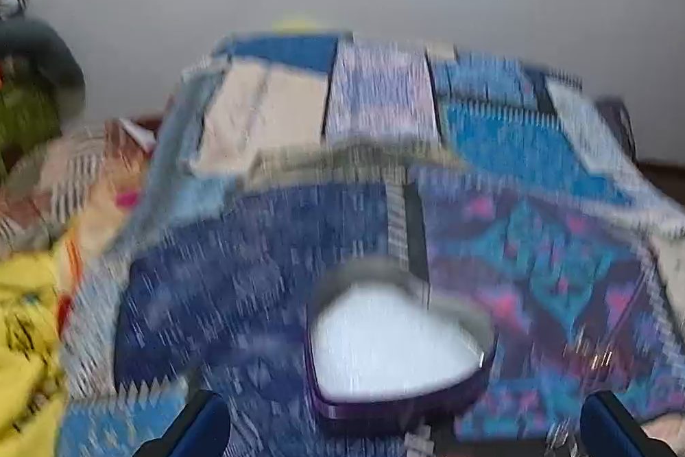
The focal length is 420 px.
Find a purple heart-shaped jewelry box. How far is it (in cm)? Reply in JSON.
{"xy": [402, 414], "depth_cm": 19.1}
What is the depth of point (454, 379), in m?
0.19
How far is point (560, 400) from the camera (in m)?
0.23
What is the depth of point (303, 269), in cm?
27.1
